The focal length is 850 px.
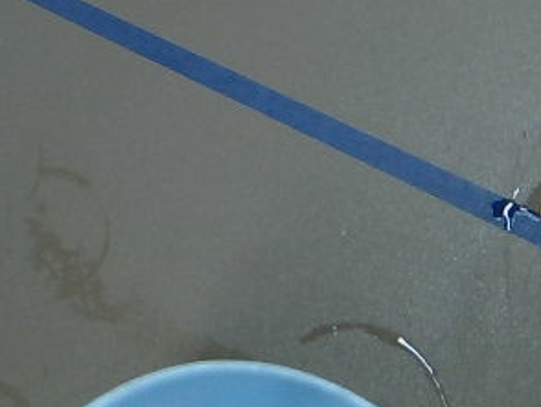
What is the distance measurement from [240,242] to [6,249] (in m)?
0.07

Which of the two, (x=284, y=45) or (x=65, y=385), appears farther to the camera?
(x=284, y=45)

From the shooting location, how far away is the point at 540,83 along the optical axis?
0.28 meters

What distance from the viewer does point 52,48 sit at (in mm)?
278

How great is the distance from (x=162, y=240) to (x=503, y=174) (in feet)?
0.34

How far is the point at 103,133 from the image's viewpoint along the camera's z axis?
0.26 metres

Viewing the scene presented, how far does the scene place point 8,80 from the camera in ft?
0.89

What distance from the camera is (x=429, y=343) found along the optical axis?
9.17 inches

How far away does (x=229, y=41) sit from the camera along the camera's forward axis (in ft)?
0.93

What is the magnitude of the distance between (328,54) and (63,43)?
0.09 metres

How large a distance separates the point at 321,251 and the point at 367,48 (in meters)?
0.08

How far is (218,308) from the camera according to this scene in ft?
0.77

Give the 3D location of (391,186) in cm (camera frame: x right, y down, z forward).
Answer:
(3.5, -0.5, 25.8)

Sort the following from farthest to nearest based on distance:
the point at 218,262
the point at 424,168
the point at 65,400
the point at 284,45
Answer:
the point at 284,45, the point at 424,168, the point at 218,262, the point at 65,400

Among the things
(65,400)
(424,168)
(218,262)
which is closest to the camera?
(65,400)

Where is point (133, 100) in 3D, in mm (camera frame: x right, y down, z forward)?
(-44, -33, 269)

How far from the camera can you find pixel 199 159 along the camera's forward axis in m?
0.26

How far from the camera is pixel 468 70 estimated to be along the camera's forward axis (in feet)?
0.93

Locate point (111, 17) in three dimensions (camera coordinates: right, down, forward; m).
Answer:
(-0.055, -0.064, 0.287)

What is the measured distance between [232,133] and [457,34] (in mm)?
86

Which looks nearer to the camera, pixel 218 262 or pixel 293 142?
pixel 218 262

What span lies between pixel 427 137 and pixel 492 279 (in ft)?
0.16

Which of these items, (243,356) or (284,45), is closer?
(243,356)
